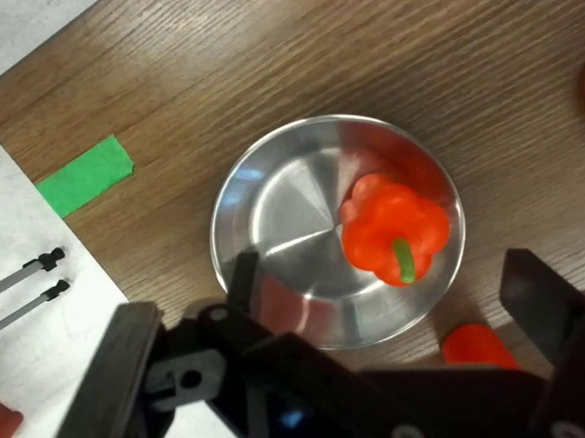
Which one is closer up, the bell pepper at column 392, row 225 or the frying pan at column 293, row 228?

the bell pepper

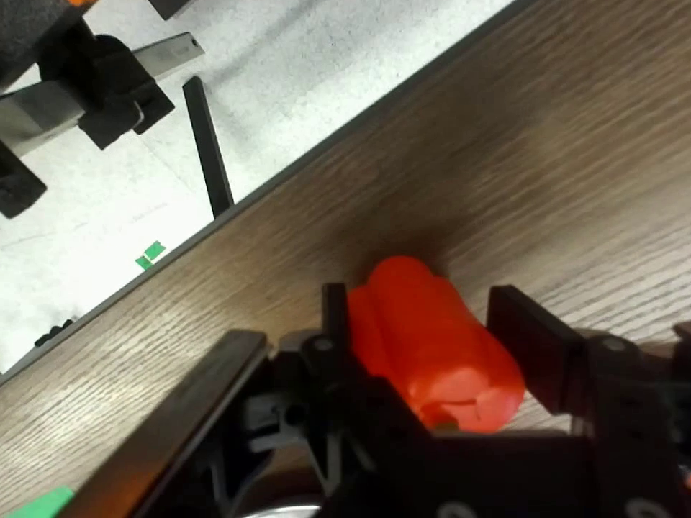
Which one is closer up, the spot at column 268, row 25 or the table at column 592, row 180?

the table at column 592, row 180

